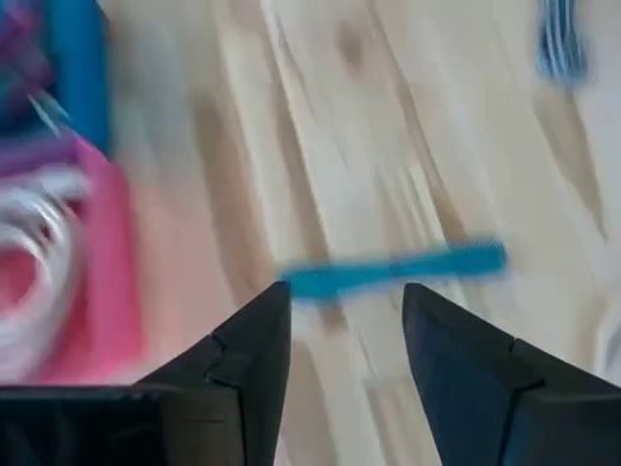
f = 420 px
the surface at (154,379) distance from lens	6 cm
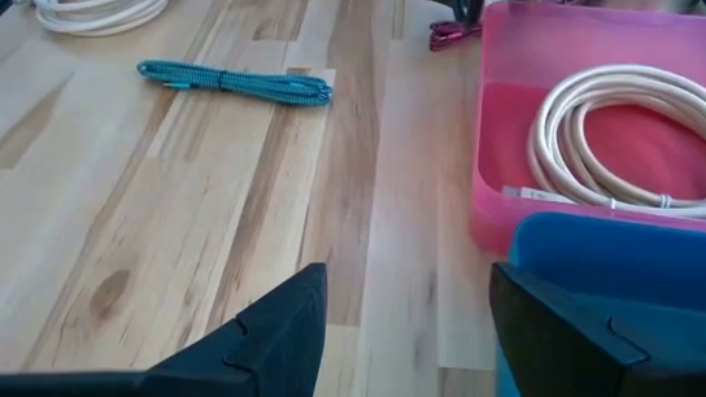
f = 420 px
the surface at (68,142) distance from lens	34 cm
